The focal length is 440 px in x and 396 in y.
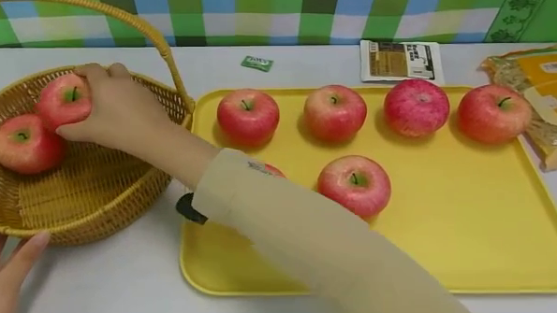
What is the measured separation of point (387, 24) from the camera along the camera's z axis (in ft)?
2.26

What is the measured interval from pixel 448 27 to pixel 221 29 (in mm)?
369

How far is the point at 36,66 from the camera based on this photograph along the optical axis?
78.7 cm

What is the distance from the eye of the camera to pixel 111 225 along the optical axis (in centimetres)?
49.2

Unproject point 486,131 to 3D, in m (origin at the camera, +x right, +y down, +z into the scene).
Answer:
(0.259, -0.038, 0.573)

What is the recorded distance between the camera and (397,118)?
565 millimetres

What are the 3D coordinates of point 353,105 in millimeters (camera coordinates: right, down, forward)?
(92, -72, 549)

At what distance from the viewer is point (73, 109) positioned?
0.45 metres

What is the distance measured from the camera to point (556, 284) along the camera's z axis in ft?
1.68

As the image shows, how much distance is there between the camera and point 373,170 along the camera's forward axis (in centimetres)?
50.3

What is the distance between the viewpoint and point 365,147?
0.61 meters

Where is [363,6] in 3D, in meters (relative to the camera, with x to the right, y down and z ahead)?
(0.129, -0.252, 0.647)

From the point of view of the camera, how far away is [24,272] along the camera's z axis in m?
0.41

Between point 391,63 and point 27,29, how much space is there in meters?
0.58
